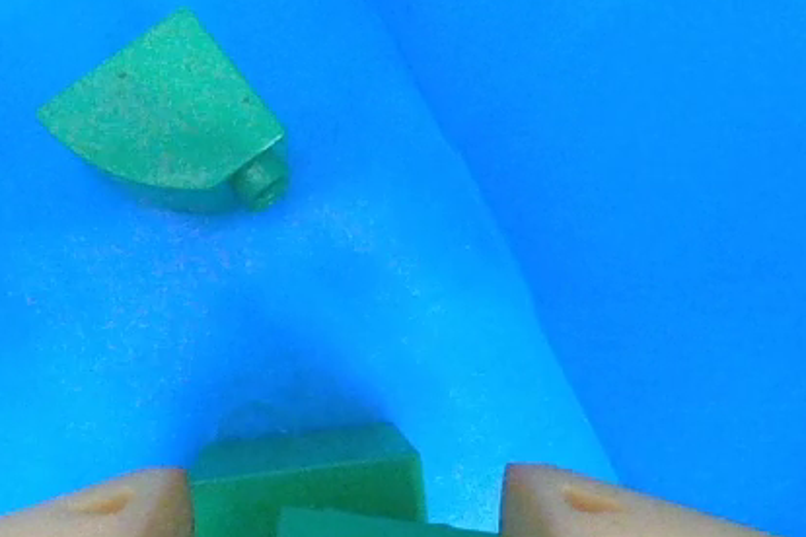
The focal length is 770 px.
> How far does the arm still need to advance before the fingertips are even with the green wedge lego?
A: 5.1 centimeters
B: 2.6 centimeters
A: 5.1 centimeters
> how far to strafe and how far to raise or lower to aim at the green wedge lego
A: left by 2.9 centimeters; up by 3.2 centimeters
B: left by 2.9 centimeters; down by 3.2 centimeters
C: right by 2.9 centimeters; down by 3.2 centimeters
D: right by 2.9 centimeters; up by 3.2 centimeters
A: left by 2.9 centimeters; up by 3.2 centimeters
